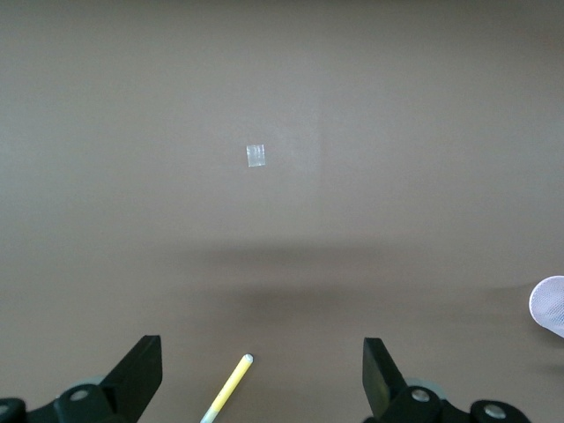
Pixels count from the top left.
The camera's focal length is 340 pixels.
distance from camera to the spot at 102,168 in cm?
48.8
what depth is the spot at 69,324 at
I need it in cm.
51.0
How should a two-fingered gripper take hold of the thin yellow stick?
Pinch it gently across its narrow width, near the middle.
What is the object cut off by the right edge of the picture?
It is a white, round-rimmed container that looks like a mesh cup.
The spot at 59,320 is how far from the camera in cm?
50.9
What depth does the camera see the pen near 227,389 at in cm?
50.6
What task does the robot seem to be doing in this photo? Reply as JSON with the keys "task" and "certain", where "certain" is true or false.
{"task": "picking up the pen-like stick, perhaps to put it in the white container", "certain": false}
